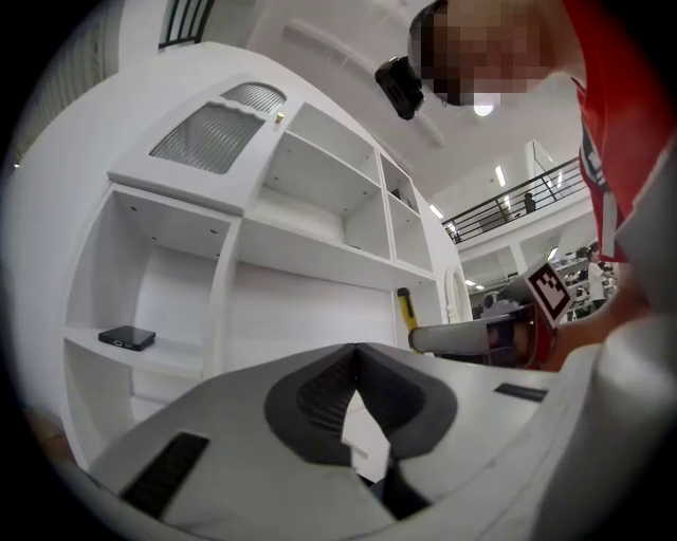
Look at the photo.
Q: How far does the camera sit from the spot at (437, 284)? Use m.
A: 0.598 m.
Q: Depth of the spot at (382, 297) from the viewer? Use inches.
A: 28.6 in.
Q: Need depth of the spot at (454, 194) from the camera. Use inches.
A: 163.3 in.
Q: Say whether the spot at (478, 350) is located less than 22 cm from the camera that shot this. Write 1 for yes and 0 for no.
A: 1
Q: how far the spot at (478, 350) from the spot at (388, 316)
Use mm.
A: 638 mm.
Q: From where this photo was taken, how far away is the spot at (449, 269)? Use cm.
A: 137.5 cm.
